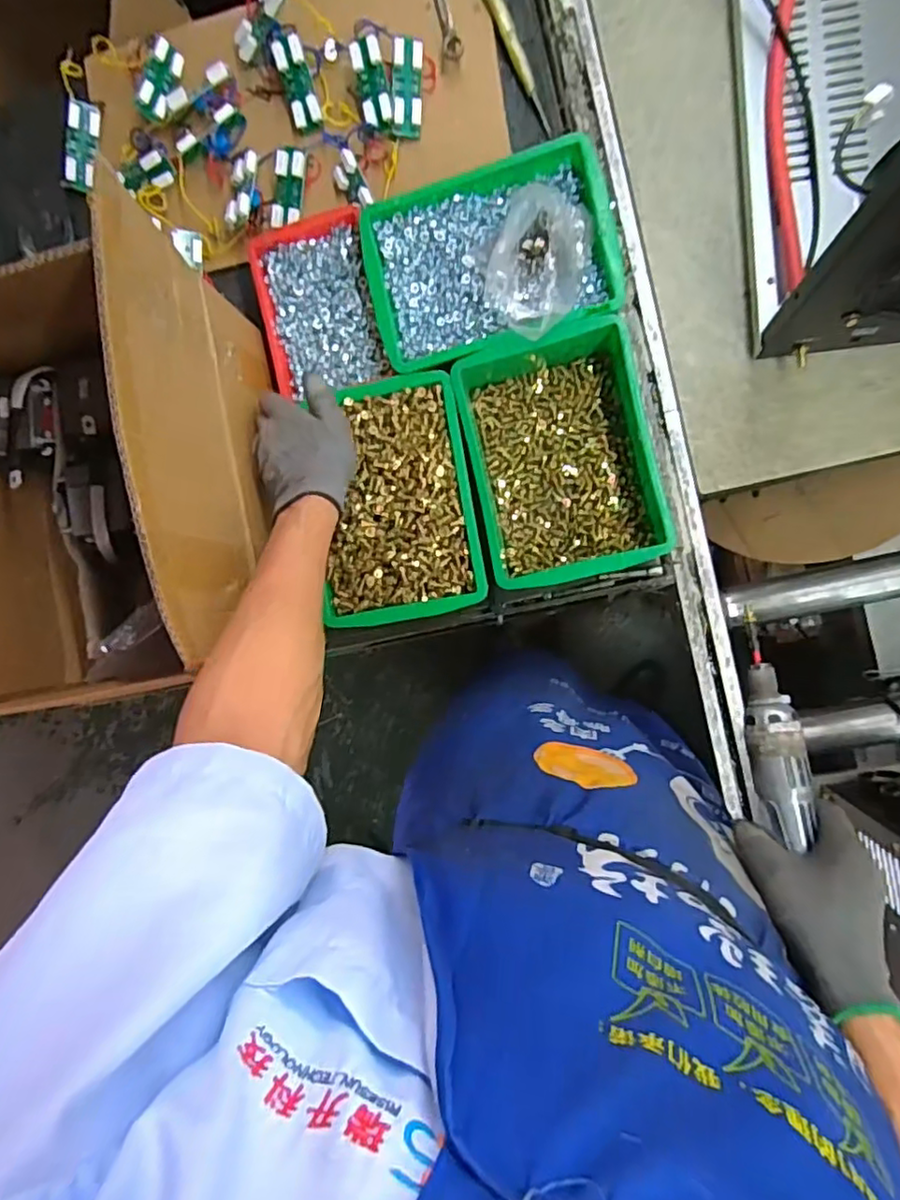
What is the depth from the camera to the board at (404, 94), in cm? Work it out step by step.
Edge pixels: (407, 36), (406, 139)
Real span across the line of sight: about 11.3 cm
Span in pixels = sqrt((407 - 406)^2 + (139 - 36)^2) = 103 px
Focal length: about 620 px
Depth = focal length * real span / span in pixels = 620 * 11.3 / 103 = 68.0 cm
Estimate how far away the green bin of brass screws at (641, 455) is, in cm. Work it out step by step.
Edge pixels: (530, 342), (587, 581)
Real span across the line of sight: about 25.6 cm
Span in pixels = sqrt((587 - 530)^2 + (581 - 342)^2) = 246 px
Depth = focal length * real span / span in pixels = 620 * 25.6 / 246 = 64.5 cm
